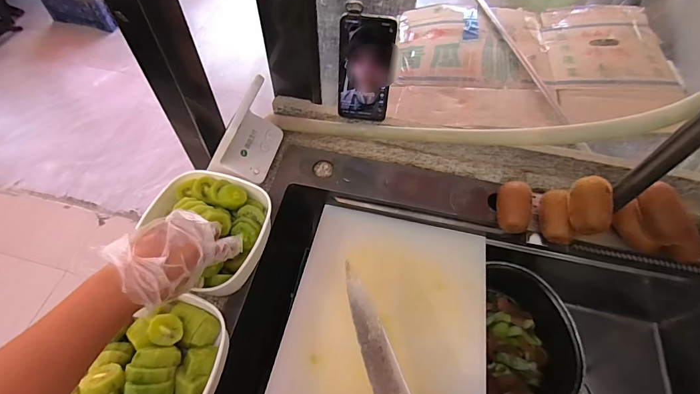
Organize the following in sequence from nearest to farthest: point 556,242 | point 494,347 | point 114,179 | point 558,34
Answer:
point 556,242 < point 494,347 < point 558,34 < point 114,179

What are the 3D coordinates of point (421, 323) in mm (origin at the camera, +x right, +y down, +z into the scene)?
(96, 169, 516)

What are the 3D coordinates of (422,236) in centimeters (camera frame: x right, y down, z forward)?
(11.2, 6.1, 59.4)

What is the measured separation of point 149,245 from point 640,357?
0.827 metres

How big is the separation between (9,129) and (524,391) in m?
2.192

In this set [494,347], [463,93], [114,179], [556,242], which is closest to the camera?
[556,242]

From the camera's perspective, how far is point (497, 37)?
111.2 cm

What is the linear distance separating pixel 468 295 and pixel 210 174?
408mm

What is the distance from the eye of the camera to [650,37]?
106.8 centimetres

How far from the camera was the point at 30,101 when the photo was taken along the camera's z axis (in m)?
1.799

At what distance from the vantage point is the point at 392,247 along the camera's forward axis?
0.584m

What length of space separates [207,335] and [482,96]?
87.3 centimetres

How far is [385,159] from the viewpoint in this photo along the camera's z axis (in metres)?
0.637

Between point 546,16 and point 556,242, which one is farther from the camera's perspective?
point 546,16

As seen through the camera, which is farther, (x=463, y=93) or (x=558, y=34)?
(x=558, y=34)

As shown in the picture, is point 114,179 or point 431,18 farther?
point 114,179

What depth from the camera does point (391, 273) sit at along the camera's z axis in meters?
0.561

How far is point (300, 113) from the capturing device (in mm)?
633

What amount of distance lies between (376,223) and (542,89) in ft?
2.244

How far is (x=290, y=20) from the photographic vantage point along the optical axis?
0.605 metres

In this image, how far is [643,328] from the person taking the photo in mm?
717

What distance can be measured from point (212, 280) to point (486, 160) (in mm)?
456

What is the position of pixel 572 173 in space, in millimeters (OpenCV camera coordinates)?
(351, -37, 603)
